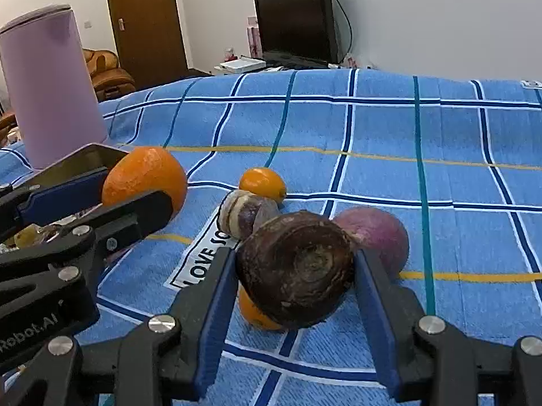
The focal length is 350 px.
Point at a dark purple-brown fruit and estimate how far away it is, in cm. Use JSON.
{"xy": [294, 267], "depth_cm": 11.0}
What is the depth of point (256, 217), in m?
0.237
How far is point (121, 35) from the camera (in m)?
3.727
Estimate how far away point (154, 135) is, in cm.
46.0
